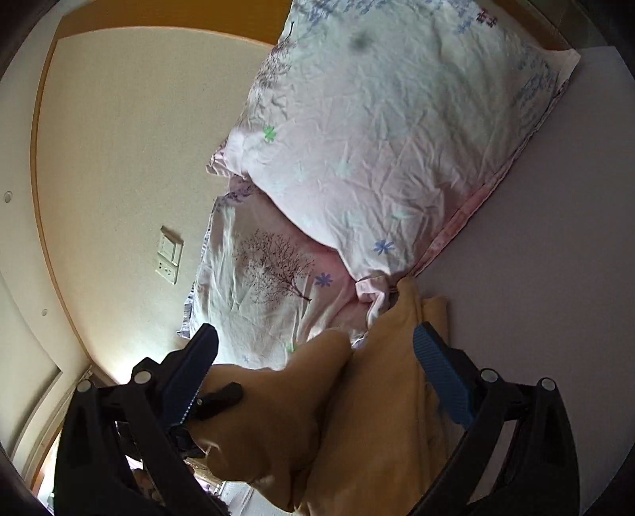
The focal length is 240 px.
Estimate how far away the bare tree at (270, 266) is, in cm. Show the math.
True size ≈ 12.1 cm
Edges: (240, 264), (312, 270)
Size in the image = sqrt((312 - 240)^2 + (270 - 264)^2) = 72 px
Distance = focal length * true size / size in the image = 240 * 12.1 / 72 = 40.3 cm
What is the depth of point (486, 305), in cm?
17.0
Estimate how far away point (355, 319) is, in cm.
36.1
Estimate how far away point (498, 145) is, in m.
0.189
